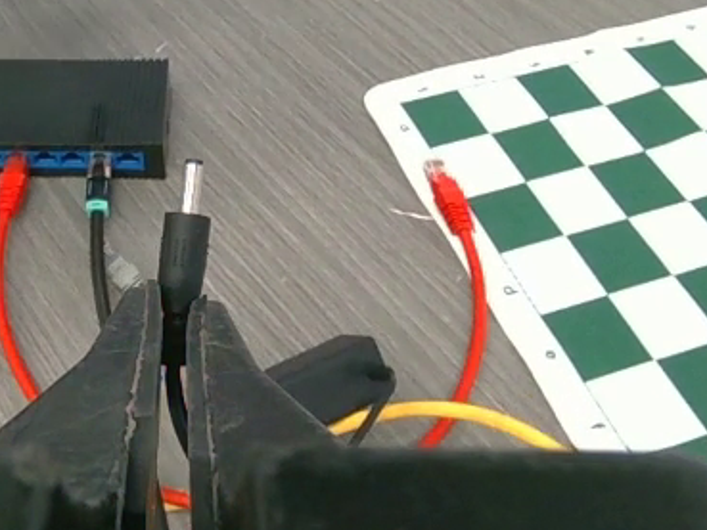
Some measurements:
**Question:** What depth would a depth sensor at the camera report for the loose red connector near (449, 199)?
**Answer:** roughly 43.7 centimetres

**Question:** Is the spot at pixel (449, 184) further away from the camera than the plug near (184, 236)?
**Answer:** yes

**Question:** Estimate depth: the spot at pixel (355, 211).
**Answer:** roughly 43.8 centimetres

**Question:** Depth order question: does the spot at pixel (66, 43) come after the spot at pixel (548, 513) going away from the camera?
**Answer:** yes

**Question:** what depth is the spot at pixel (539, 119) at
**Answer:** roughly 49.0 centimetres

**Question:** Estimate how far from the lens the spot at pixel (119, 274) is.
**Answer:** roughly 38.8 centimetres

